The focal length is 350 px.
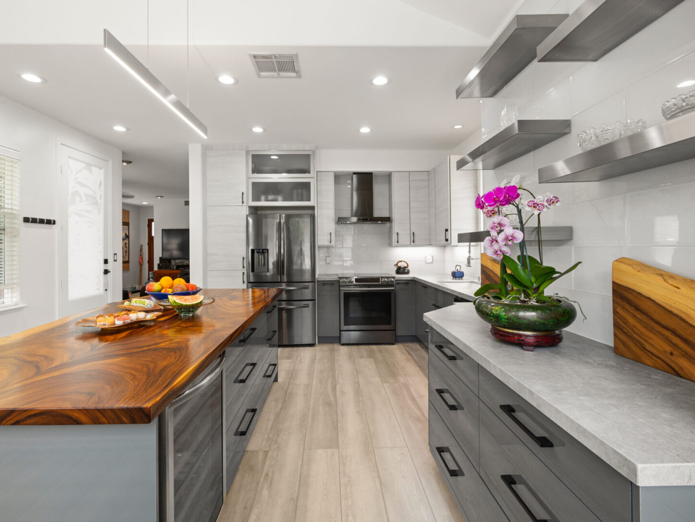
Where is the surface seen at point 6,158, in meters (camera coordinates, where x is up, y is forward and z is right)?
(0.96, 3.15, -3.18)

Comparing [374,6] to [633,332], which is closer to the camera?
[633,332]

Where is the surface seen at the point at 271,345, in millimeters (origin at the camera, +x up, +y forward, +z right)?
(-729, 2990, -655)

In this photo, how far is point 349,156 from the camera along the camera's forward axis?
16.3 feet

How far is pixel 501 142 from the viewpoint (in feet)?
5.67

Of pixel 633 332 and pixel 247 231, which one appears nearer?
pixel 633 332

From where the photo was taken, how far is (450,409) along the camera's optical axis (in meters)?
1.58

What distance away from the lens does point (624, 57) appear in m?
1.30

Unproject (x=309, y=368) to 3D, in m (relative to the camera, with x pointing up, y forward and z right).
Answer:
(-1.11, 3.61, -0.40)

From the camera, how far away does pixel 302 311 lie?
14.7 ft

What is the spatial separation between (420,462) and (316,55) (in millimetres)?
2754

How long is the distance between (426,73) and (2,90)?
3694 mm

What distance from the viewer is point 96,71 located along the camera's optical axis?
8.87 feet

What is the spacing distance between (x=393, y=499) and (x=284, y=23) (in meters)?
2.95

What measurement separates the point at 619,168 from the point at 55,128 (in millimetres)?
4937

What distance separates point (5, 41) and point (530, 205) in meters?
3.45

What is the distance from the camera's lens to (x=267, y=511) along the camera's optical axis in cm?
161

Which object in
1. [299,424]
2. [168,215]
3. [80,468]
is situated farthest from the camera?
[168,215]

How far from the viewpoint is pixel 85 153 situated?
13.7ft

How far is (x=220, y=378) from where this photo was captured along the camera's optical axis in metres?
1.46

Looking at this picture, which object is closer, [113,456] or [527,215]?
[113,456]

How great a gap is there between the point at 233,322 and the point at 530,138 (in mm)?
1686

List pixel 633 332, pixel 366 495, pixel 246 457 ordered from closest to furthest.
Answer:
pixel 633 332 → pixel 366 495 → pixel 246 457
